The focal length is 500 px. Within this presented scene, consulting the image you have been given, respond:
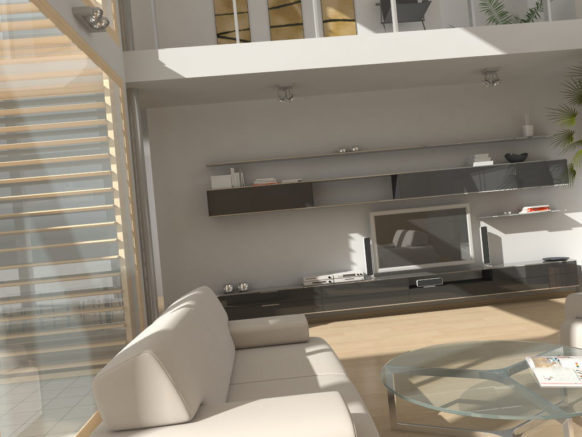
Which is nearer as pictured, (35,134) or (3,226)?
(3,226)

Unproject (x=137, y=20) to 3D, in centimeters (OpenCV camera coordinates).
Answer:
(-182, -234, 596)

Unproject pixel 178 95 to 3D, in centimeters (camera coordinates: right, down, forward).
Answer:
(-124, -134, 552)

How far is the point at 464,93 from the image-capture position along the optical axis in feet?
20.3

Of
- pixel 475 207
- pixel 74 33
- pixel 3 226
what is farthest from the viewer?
pixel 475 207

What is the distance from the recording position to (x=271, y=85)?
17.9ft

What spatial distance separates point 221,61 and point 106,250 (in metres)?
2.21

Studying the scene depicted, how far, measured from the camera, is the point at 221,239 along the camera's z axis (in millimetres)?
5997

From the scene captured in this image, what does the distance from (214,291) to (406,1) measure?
413 centimetres

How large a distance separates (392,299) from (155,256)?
5.42m

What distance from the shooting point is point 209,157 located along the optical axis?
600cm

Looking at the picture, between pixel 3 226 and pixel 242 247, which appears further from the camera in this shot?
pixel 242 247

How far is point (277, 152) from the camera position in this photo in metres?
6.04

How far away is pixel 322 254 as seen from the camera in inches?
239

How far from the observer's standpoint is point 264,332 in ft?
10.7

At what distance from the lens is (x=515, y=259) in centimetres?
621

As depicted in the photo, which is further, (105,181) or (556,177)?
(556,177)

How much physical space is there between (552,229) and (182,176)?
15.0ft

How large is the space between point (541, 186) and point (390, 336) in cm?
266

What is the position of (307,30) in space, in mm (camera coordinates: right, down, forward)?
(195, -2265, 6077)

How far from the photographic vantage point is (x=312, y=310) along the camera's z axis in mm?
5754

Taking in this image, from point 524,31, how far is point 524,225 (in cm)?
232

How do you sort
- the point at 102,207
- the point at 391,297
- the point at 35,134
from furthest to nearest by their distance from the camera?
the point at 391,297
the point at 102,207
the point at 35,134
